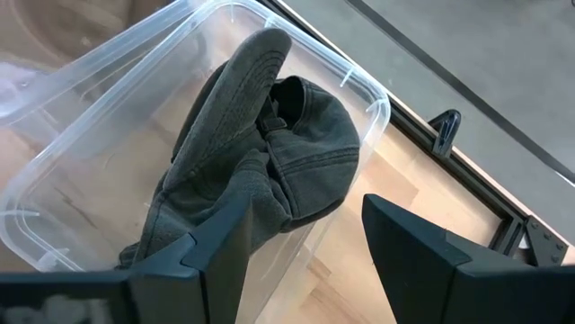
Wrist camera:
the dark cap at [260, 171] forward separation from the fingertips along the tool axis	2.3 in
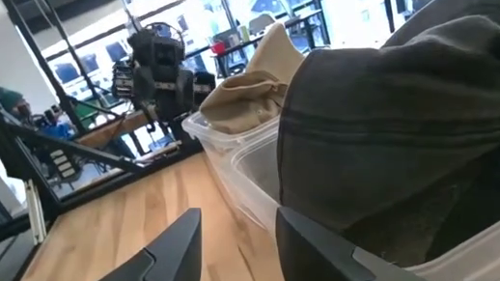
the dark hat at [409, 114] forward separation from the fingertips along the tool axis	1.8 in
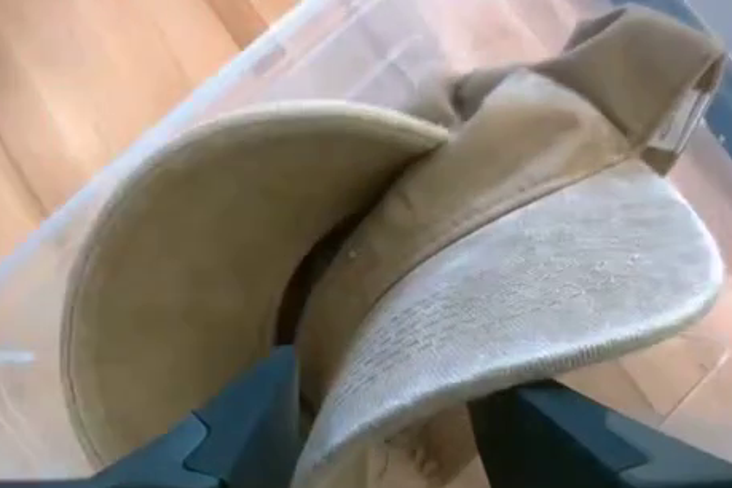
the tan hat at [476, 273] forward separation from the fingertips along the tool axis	0.3 in
